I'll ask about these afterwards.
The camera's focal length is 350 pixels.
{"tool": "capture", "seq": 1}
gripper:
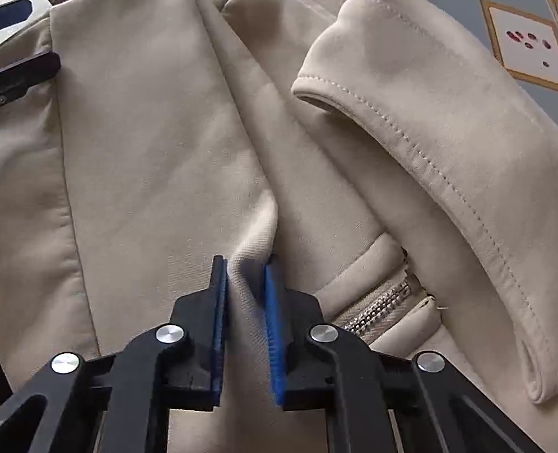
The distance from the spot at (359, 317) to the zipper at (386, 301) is eleven millimetres.
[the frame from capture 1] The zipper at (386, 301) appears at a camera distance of one hundred twenty millimetres.
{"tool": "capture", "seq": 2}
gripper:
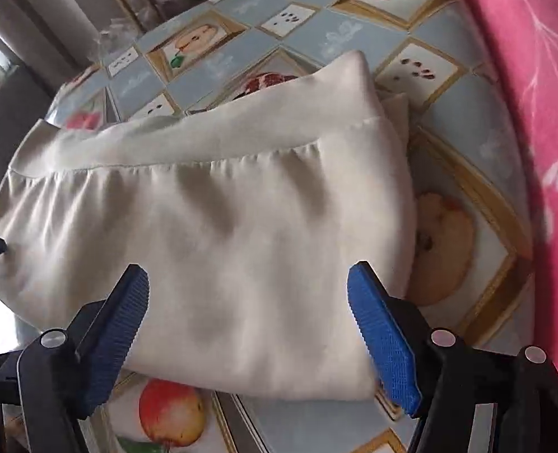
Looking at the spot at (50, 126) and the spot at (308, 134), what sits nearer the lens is the spot at (308, 134).
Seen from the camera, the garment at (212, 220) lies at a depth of two hundred forty millimetres.
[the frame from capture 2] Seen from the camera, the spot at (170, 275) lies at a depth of two hundred twenty-six millimetres.
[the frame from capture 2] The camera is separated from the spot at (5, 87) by one thousand forty millimetres.
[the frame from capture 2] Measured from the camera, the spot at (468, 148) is two hundred three millimetres away.
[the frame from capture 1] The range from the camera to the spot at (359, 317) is one hundred nineteen millimetres.
